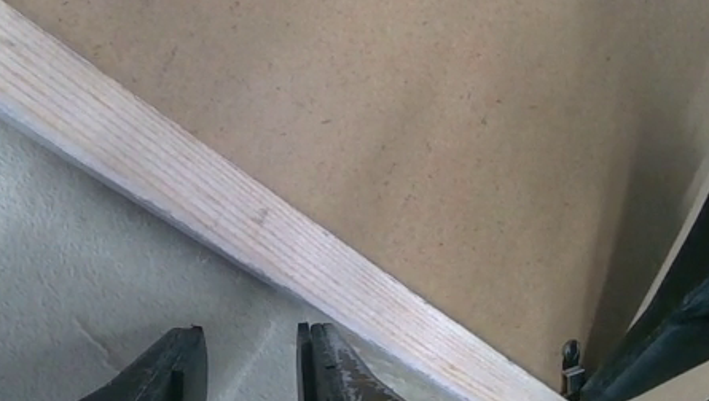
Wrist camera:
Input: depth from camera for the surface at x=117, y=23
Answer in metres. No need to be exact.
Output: 0.13 m
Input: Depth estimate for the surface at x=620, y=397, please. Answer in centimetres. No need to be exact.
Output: 20 cm
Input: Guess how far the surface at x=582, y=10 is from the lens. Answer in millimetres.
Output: 194 mm
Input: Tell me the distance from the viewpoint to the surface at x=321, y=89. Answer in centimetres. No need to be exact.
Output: 15 cm
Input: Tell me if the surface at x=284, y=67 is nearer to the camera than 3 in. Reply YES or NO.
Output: NO
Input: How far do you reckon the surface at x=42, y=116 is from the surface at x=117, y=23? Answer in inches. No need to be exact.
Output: 1 in
